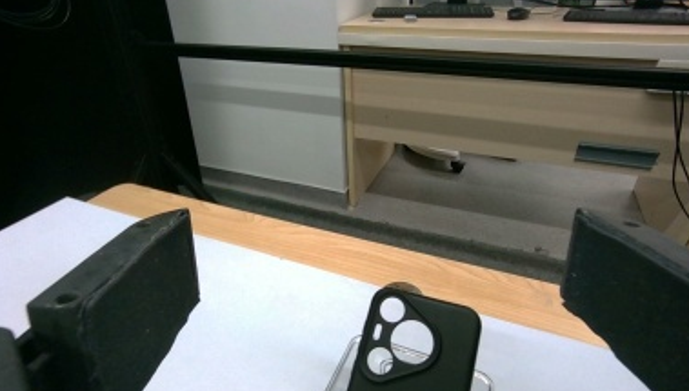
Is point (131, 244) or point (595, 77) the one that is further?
point (595, 77)

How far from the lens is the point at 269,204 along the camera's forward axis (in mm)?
1795

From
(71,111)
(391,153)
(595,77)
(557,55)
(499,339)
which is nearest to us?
(499,339)

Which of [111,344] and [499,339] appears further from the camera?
[499,339]

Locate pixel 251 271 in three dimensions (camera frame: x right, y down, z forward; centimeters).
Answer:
(-10.9, 9.0, 46.4)

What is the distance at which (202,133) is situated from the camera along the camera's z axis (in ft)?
6.140

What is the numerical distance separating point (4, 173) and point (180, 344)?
1297mm

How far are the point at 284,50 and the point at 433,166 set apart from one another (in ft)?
3.727

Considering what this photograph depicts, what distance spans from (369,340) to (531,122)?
1.213 metres

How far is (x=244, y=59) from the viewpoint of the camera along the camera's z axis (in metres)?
1.215

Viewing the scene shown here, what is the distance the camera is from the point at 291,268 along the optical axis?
1.527ft

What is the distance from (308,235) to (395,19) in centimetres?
114.6

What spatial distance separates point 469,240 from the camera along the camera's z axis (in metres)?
1.518

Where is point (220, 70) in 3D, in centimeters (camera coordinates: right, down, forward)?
(-52.0, -52.8, 165.9)

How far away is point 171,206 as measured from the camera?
629mm

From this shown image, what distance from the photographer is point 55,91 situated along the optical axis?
1339 millimetres

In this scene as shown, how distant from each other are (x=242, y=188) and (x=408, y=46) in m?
1.059

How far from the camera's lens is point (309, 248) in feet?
1.733

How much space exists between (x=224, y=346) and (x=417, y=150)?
180.3cm

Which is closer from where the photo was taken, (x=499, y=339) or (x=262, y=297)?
(x=499, y=339)

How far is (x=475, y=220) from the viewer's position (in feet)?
5.355

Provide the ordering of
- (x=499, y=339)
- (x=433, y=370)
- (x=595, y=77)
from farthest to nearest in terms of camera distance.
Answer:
(x=595, y=77) → (x=499, y=339) → (x=433, y=370)

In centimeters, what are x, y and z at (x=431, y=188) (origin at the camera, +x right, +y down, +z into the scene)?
(41.1, -3.4, 186.3)
